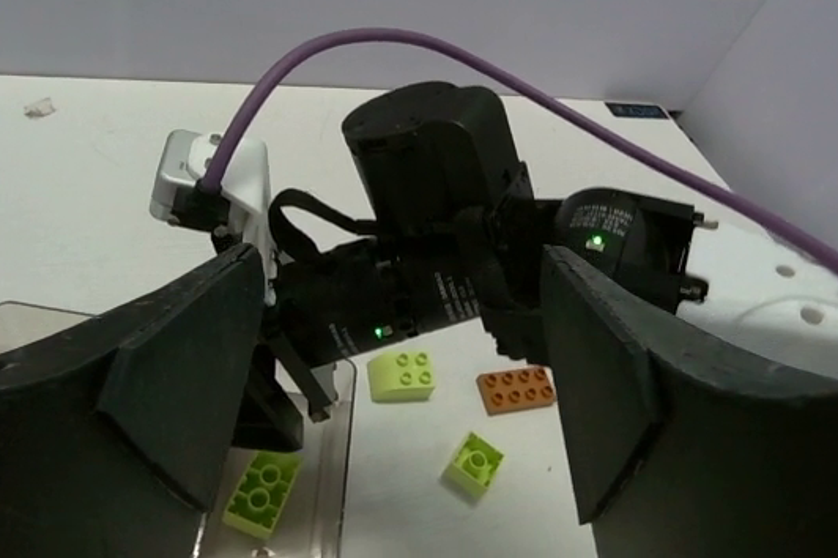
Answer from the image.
Q: To line up sideways with the orange-brown lego at (x=515, y=390), should the gripper move to the left or to the right?
Options: right | left
A: right
Q: From the orange-brown lego at (x=515, y=390), in which camera directions and by how much does the studs-up lime square at (x=399, y=377) lie? Left/right, up/down, forward/back please.
Options: 9.5 cm to the left, 2.0 cm up, 3.0 cm back | 9.5 cm to the right, 2.0 cm up, 3.0 cm back
A: 9.5 cm to the left, 2.0 cm up, 3.0 cm back
